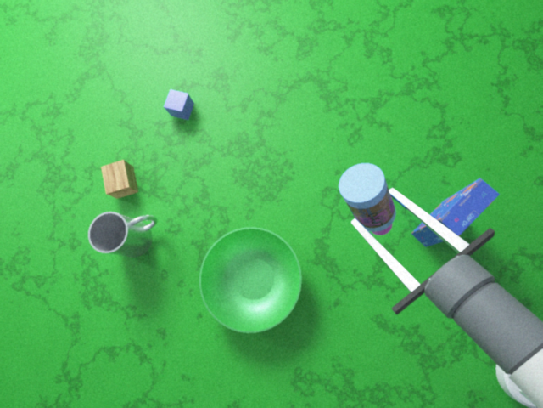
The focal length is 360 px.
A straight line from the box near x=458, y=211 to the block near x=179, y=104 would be 22.8 inches long.
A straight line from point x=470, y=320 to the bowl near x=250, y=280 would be 17.9 inches long.
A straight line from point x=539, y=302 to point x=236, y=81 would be 29.5 inches long.
